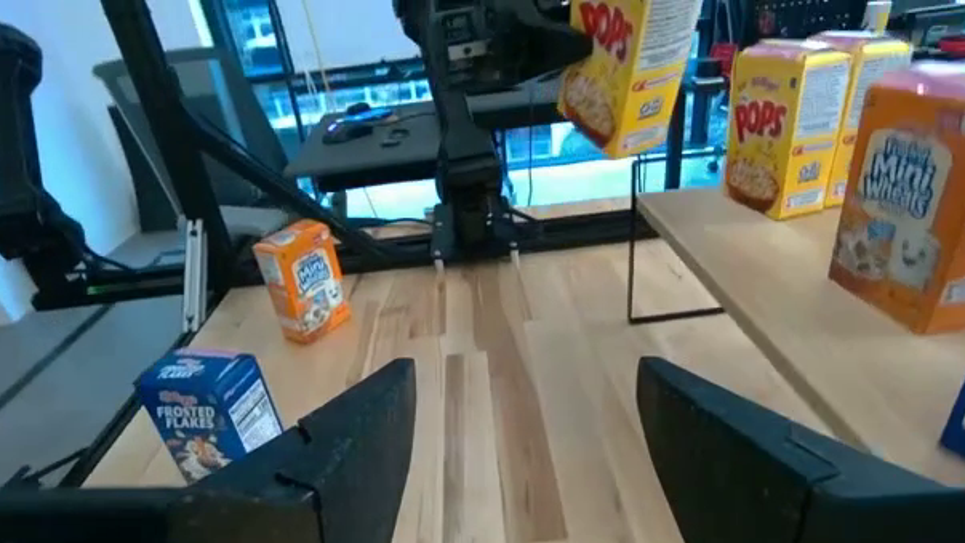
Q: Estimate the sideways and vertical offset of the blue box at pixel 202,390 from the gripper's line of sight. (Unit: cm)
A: Left 20.1 centimeters; down 13.1 centimeters
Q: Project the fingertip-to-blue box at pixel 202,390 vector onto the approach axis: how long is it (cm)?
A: 20.6 centimeters
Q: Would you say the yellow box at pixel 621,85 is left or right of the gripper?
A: Right
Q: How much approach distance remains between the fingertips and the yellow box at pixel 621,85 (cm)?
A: 24.8 centimeters
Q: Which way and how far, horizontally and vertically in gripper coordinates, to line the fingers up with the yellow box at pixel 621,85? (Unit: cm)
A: Right 7.4 centimeters; up 6.0 centimeters
